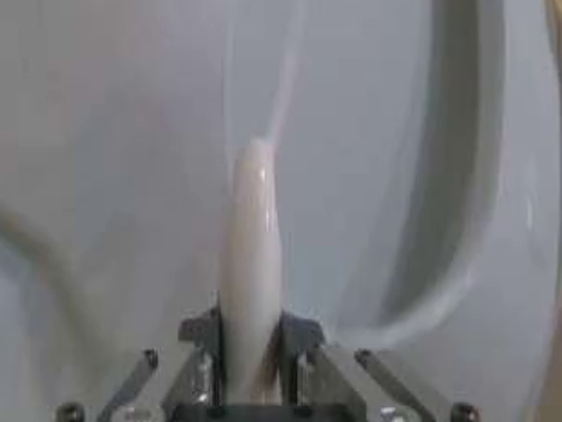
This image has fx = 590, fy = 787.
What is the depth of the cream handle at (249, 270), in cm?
19.0
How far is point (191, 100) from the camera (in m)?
0.244
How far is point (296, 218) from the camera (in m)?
0.355
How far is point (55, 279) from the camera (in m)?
0.254
